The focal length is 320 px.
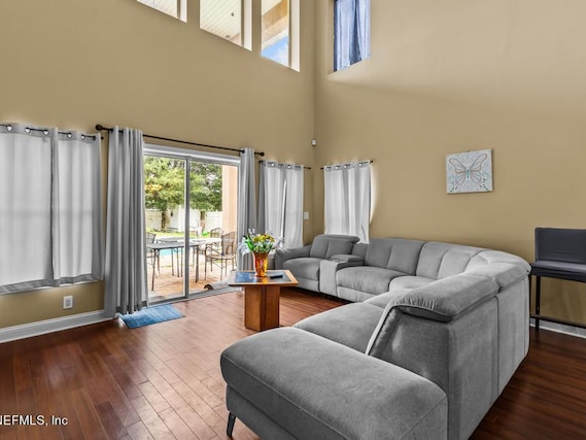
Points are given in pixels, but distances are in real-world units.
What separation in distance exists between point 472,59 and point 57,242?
543 cm

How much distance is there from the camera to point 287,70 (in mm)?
5775

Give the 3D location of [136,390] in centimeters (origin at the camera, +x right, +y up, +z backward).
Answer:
(-115, -124, -228)

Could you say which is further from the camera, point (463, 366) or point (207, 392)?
point (207, 392)

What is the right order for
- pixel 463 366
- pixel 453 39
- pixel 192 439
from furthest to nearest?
pixel 453 39 → pixel 192 439 → pixel 463 366

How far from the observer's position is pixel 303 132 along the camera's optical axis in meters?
6.07

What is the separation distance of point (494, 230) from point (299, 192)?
3.10m

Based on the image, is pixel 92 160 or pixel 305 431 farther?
pixel 92 160

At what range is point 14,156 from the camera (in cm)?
304

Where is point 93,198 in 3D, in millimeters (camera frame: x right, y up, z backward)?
(-2307, 248, -3575)

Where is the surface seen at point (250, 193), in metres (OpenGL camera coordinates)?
(-0.68, 0.42, -5.05)

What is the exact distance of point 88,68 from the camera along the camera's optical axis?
355 centimetres

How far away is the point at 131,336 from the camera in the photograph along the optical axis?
322cm

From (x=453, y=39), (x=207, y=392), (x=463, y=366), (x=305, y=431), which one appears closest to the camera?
(x=305, y=431)

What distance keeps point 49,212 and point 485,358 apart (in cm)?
400

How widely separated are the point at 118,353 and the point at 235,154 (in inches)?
125

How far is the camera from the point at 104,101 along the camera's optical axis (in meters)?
3.68

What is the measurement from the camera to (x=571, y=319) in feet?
11.6

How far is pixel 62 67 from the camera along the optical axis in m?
3.38

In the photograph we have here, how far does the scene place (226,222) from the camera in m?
5.04

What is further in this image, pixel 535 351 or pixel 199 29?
pixel 199 29

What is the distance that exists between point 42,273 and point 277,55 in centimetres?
510

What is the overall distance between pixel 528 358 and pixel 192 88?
4959mm
